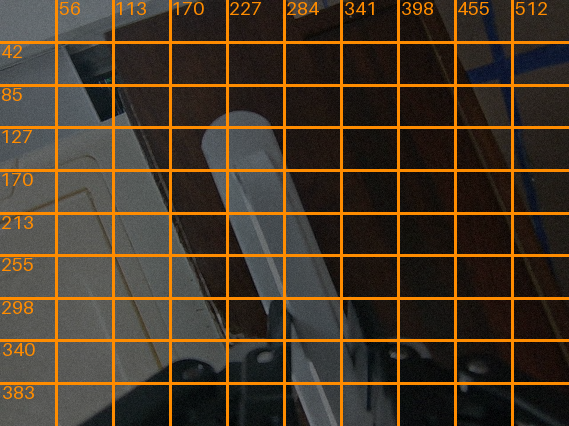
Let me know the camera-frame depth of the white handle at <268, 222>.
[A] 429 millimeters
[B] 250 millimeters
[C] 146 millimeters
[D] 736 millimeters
C
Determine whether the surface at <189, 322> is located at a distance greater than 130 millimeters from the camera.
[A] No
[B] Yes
B
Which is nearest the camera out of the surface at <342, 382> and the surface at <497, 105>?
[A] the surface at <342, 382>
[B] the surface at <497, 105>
A
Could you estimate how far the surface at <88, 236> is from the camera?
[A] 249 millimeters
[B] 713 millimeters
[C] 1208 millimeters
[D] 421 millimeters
A
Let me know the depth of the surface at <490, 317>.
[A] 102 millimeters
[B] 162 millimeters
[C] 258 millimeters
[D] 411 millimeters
C
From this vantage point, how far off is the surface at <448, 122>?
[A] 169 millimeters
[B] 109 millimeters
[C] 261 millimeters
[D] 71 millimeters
C
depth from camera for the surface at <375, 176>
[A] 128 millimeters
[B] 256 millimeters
B
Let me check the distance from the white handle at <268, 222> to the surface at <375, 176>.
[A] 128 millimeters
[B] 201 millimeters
A
